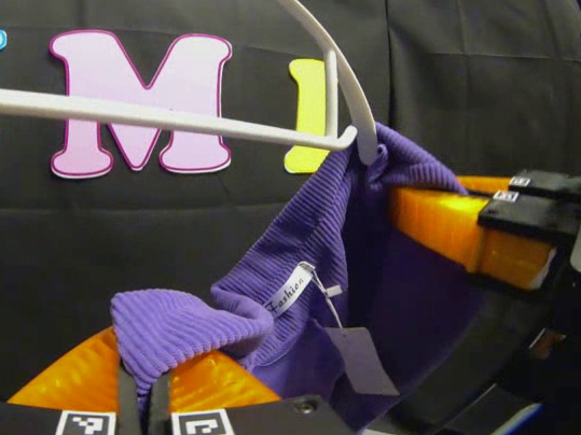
Figure out whether the purple garment at x=315, y=304 or the surface at x=173, y=266 is nearer the camera. Answer: It's the purple garment at x=315, y=304.
From this vantage point, how far off is the surface at x=35, y=317? Answer: The depth is 54.3cm.
does the surface at x=274, y=338 exceed 8cm in distance from the camera
(Y/N) Answer: Y
How far off is the surface at x=168, y=362 from whoever took this picture? Answer: Approximately 10.3cm.
